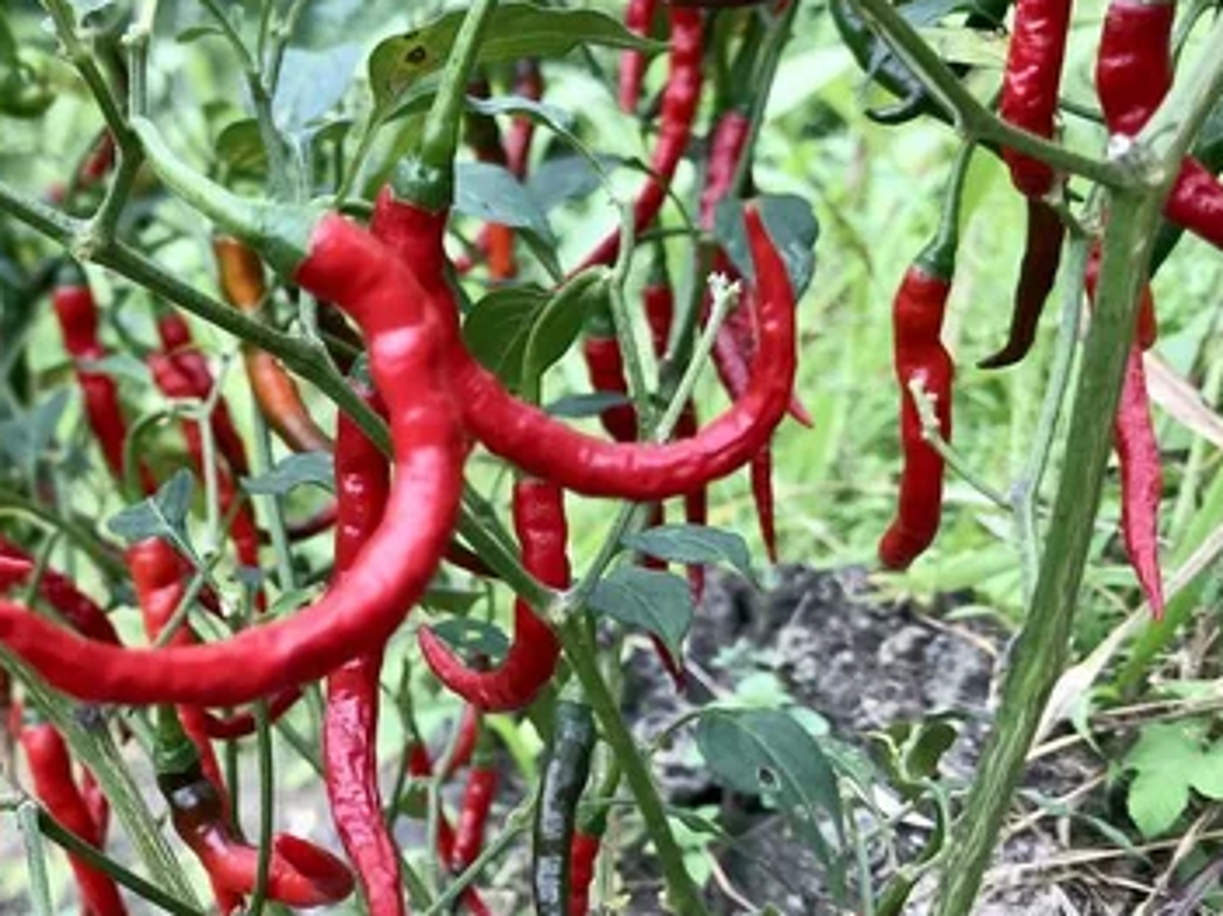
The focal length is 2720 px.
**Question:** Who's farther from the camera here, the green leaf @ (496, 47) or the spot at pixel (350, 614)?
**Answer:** The green leaf @ (496, 47)

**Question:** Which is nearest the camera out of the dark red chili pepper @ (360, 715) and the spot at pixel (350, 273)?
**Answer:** The spot at pixel (350, 273)

